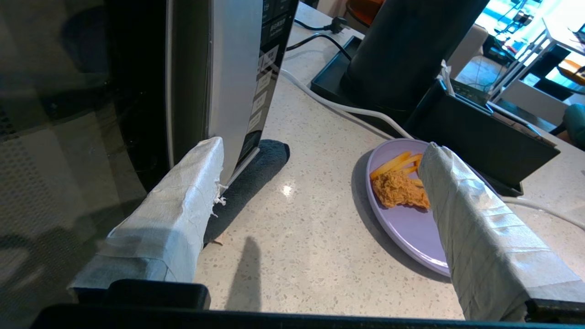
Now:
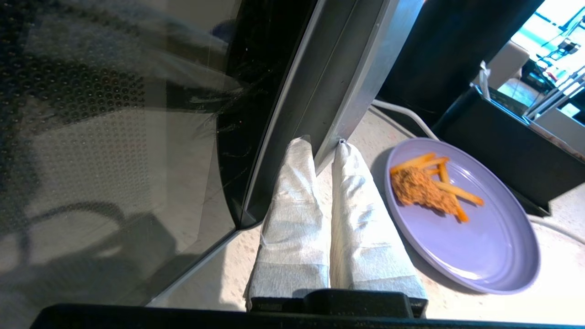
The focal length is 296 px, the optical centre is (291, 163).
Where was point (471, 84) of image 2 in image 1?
[436, 78]
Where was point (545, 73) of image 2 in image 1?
[505, 47]
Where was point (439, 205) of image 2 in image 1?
[420, 203]
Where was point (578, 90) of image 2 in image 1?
[536, 59]
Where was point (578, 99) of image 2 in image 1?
[537, 68]
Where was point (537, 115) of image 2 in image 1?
[502, 88]
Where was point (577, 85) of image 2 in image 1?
[535, 55]
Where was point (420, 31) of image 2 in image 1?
[381, 37]
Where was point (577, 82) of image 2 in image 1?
[535, 53]
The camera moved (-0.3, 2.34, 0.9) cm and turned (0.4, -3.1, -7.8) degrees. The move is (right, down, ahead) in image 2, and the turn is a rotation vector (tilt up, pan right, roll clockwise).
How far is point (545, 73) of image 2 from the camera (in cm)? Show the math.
Same point in image 1: (505, 47)
Lens distortion: small
Corrected for the turn = (505, 47) rotated by (-0.4, 3.1, 7.8) degrees = (544, 77)
Parallax in y = 77 − 73 = 4 px, too small to triangulate
Estimated depth ≈ 266.5 cm
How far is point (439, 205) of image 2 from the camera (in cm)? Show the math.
Same point in image 1: (420, 203)
Lens distortion: small
Corrected for the turn = (420, 203) rotated by (-0.4, 3.1, 7.8) degrees = (433, 225)
Parallax in y = 225 − 205 = 20 px
Pixels from centre = 225 − 163 = 62 px
Depth = (focal length × move down − pixels from centre × move ahead) / parallax = (296 × 2.34 − 62 × 0.9) / 20 = (692.64 − 55.8) / 20 = 636.84 / 20 = 31.8 cm
